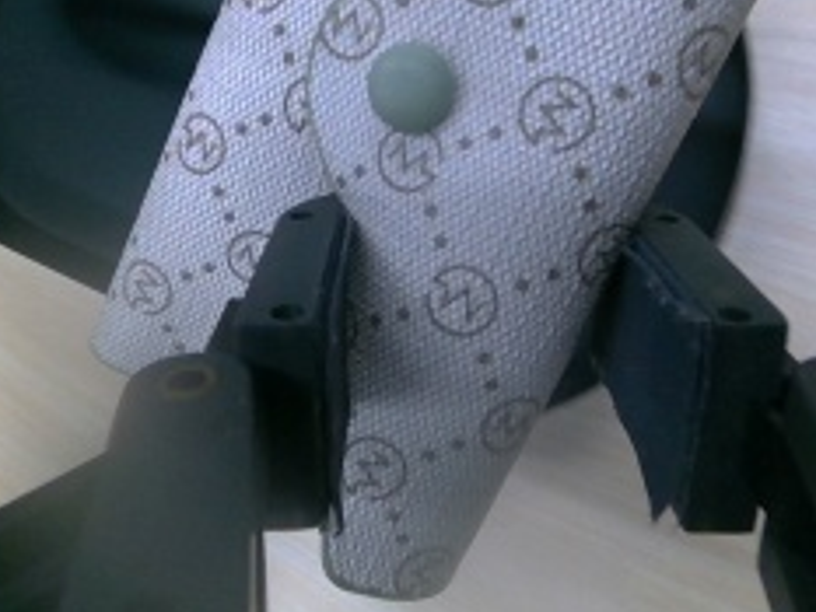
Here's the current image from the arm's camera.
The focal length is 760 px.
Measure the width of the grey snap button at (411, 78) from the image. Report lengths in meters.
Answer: 0.011m
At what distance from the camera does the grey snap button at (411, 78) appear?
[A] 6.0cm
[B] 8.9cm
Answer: B
